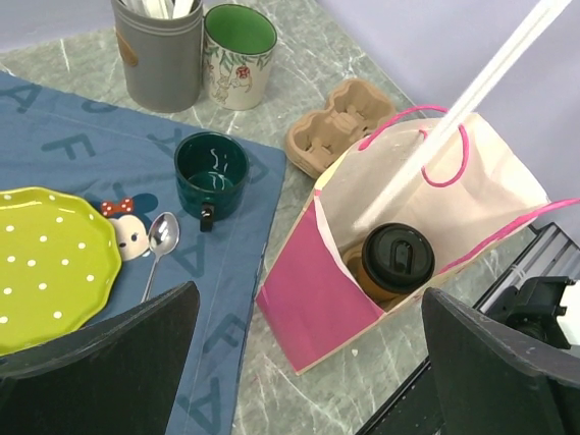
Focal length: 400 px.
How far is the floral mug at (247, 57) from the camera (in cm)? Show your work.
Physical size: about 9.6 cm
Endpoints: (204, 57), (271, 57)
Apparent size = 271 - 204 = 67 px
Depth = focal length * physical size / apparent size = 400 * 9.6 / 67 = 57.3 cm
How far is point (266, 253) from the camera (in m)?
0.551
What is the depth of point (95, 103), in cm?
56.3
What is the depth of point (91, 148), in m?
0.530
